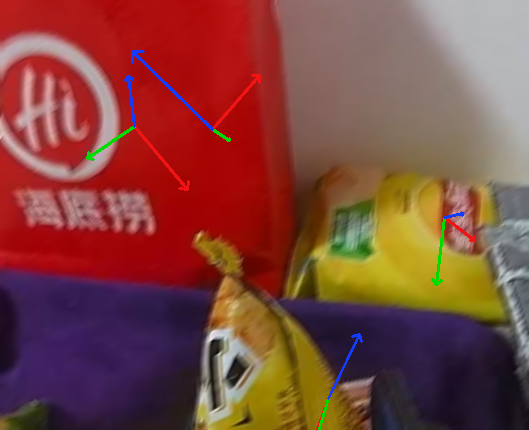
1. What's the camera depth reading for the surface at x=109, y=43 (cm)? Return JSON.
{"estimate_cm": 19.5}
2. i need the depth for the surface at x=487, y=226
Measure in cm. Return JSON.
{"estimate_cm": 26.2}
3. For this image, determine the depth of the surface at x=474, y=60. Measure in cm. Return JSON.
{"estimate_cm": 29.9}
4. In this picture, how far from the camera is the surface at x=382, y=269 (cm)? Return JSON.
{"estimate_cm": 27.8}
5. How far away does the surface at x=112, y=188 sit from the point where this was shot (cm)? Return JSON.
{"estimate_cm": 25.0}
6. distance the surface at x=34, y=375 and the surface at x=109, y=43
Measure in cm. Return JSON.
{"estimate_cm": 21.4}
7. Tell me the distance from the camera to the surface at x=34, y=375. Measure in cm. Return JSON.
{"estimate_cm": 27.6}
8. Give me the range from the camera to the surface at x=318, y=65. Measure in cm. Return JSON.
{"estimate_cm": 32.0}
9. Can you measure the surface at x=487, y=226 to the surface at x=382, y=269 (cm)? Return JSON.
{"estimate_cm": 7.0}
